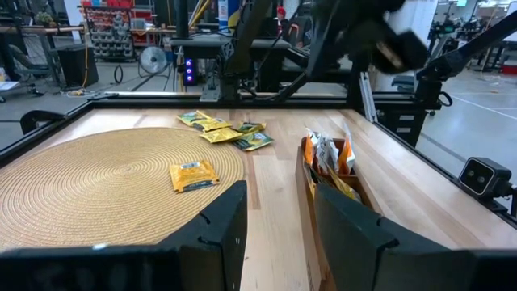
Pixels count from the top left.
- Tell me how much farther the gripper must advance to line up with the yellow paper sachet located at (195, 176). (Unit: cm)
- ~20cm
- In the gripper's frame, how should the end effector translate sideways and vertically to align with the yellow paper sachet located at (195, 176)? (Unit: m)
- 0.09m to the left; 0.09m down
